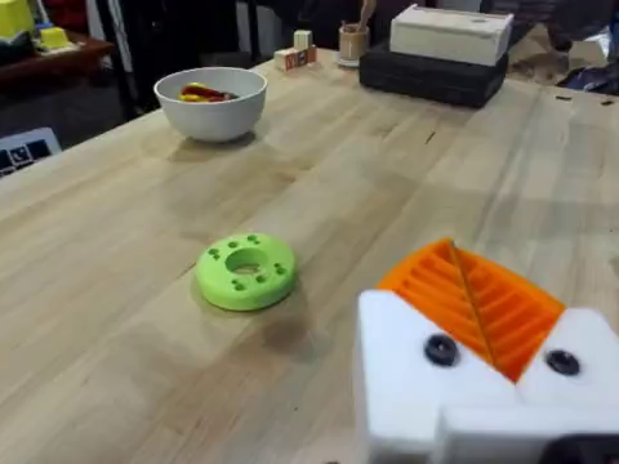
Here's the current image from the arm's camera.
Which has the larger distance to the camera, pixel column 88, row 319 or pixel column 419, row 116?
a: pixel column 88, row 319
b: pixel column 419, row 116
Answer:
b
Depth reading at pixel column 18, row 374?
a: 13.9 inches
b: 4.2 inches
c: 25.3 inches
d: 7.7 inches
Answer:
a
Is it the case that pixel column 163, row 105 is closer to the camera than pixel column 43, row 357?
a: No
b: Yes
Answer:
a
Tell me the distance between pixel column 163, row 105 and pixel column 88, row 319.
a: 12.9 inches
b: 19.1 inches
Answer:
a
Pixel column 348, row 70 further away than pixel column 617, row 173?
a: Yes
b: No
Answer:
a
